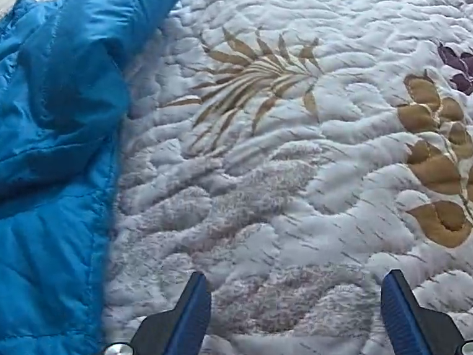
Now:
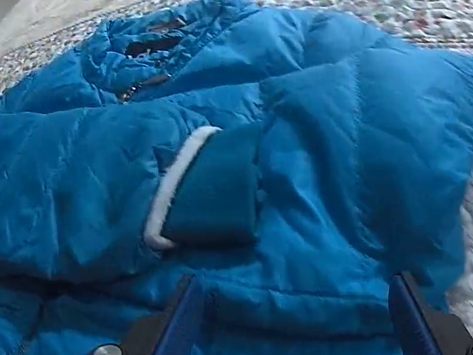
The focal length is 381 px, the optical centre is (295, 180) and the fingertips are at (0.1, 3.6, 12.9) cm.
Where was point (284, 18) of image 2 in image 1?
[52, 3]
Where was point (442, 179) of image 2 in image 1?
[78, 46]
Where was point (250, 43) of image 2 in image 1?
[24, 29]
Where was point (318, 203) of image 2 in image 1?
[26, 108]
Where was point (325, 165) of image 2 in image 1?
[31, 81]
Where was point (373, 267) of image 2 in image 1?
[47, 134]
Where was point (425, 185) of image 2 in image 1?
[67, 56]
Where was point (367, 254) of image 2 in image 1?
[45, 127]
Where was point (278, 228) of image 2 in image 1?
out of view
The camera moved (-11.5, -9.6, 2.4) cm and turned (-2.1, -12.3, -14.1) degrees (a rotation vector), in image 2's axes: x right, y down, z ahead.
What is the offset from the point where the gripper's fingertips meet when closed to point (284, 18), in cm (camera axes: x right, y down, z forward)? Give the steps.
In image 1: (52, 3)
Lens distortion: too large to triangulate
Depth ~ 29.0 cm
Right of the camera ~ -0.9 cm
Down from the camera ~ -13.2 cm
Offset = (right, down, depth) - fingertips = (-0.9, -13.2, 29.0) - (0.1, 3.6, 12.9) = (-1.0, -16.8, 16.1) cm
Between the fingers? no
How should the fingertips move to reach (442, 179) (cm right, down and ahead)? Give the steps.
In image 1: (78, 46)
Lens distortion: too large to triangulate
Depth ~ 15.8 cm
Right of the camera ~ 6.5 cm
Down from the camera ~ -0.1 cm
Offset = (right, down, depth) - fingertips = (6.5, -0.1, 15.8) - (0.1, 3.6, 12.9) = (6.4, -3.7, 2.9) cm
Between the fingers? no
